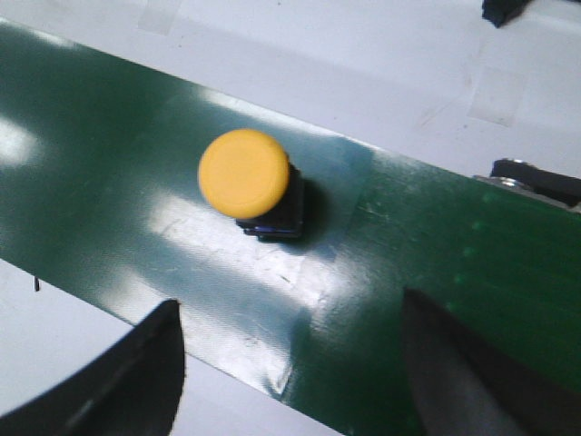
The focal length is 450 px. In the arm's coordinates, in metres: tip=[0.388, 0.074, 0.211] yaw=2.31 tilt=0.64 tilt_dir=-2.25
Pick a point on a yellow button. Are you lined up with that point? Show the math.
Yellow button: pixel (242, 172)
Where the gripper would land if lowered straight down: (326, 329)
Gap right in the image ≈ -0.023 m
Gap up in the image ≈ 0.056 m
Image right, in the arm's axes = (cos(yaw), sin(yaw)) = (cos(2.31), sin(2.31)) = (-0.674, 0.739)
Image up, in the arm's axes = (-sin(yaw), cos(yaw)) = (-0.739, -0.674)
Move = gap right * image right + gap up * image up = -0.023 * (-0.674, 0.739) + 0.056 * (-0.739, -0.674) = (-0.026, -0.055) m
Goal = tip + move = (0.388, 0.074) + (-0.026, -0.055) = (0.362, 0.019) m
Length of the move = sqrt((-0.026)^2 + (-0.055)^2) = 0.061 m
Lined up (within 0.02 m)? 0.061 >= 0.02, so no
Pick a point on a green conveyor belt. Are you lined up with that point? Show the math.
Green conveyor belt: pixel (105, 217)
Where the gripper would land if lowered straight down: (326, 329)
Gap right in the image ≈ -0.131 m
Gap up in the image ≈ 0.069 m
Image right, in the arm's axes = (cos(yaw), sin(yaw)) = (cos(2.31), sin(2.31)) = (-0.674, 0.739)
Image up, in the arm's axes = (-sin(yaw), cos(yaw)) = (-0.739, -0.674)
Move = gap right * image right + gap up * image up = -0.131 * (-0.674, 0.739) + 0.069 * (-0.739, -0.674) = (0.037, -0.143) m
Goal = tip + move = (0.388, 0.074) + (0.037, -0.143) = (0.425, -0.069) m
Length of the move = sqrt(0.037^2 + (-0.143)^2) = 0.148 m
Lined up (within 0.02 m)? 0.148 >= 0.02, so no
